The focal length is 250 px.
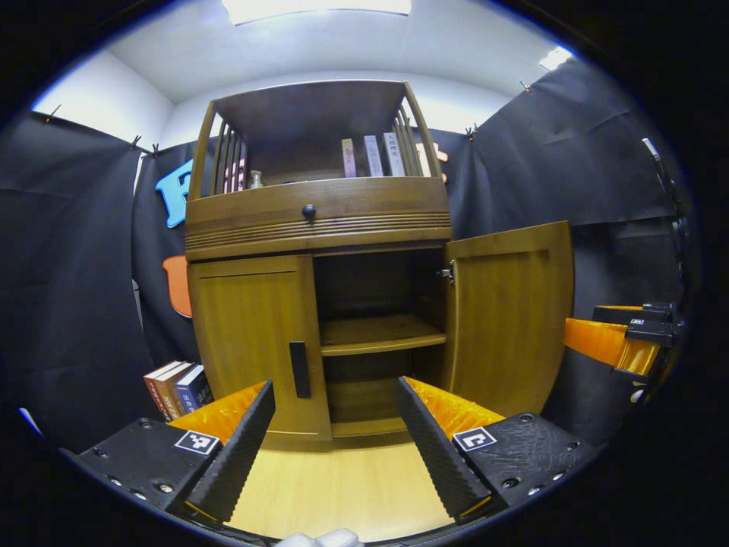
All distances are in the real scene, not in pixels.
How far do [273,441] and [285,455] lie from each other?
74 mm

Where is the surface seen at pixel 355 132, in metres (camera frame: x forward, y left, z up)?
(0.723, 0.016, 0.562)

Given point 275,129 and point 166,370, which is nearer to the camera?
point 166,370

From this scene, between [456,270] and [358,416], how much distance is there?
49.6 cm

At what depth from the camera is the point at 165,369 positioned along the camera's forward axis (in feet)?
1.45

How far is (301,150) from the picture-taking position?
0.75 meters

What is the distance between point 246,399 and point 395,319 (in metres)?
0.57

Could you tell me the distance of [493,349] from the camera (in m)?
0.32

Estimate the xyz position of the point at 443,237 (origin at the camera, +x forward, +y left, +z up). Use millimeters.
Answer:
(440, -152, 77)

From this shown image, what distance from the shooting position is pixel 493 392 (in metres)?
0.31

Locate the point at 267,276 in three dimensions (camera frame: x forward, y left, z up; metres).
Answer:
(0.416, 0.175, -0.007)

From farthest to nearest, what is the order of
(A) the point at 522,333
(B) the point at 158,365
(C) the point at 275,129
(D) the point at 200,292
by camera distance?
(B) the point at 158,365, (C) the point at 275,129, (D) the point at 200,292, (A) the point at 522,333

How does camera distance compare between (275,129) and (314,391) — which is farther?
(275,129)

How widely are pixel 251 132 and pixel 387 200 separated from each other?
0.59 meters

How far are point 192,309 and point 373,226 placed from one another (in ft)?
1.34

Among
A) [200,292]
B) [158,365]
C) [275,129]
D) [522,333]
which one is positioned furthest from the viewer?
[158,365]

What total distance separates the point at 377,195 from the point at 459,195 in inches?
30.37

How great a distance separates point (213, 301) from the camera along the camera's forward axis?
1.331 feet

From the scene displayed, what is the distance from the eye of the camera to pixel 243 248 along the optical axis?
1.323 feet

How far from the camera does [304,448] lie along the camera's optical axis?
0.48 metres

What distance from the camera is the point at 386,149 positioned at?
64.0cm

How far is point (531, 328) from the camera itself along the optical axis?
0.25m

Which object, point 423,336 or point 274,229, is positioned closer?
point 274,229
